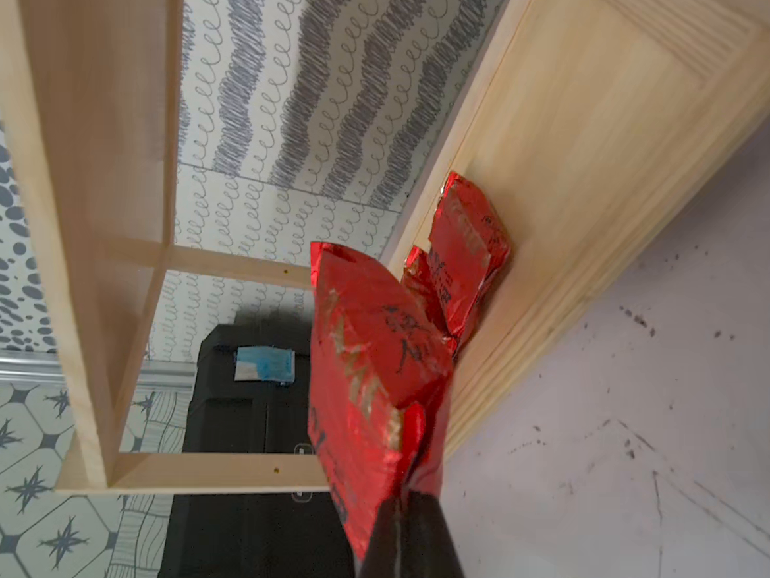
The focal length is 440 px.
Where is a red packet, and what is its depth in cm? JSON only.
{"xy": [381, 362], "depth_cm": 9.5}
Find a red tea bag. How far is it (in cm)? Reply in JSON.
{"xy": [469, 238], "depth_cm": 23.5}
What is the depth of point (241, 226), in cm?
51.6
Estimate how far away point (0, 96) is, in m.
0.100
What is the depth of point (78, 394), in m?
0.179
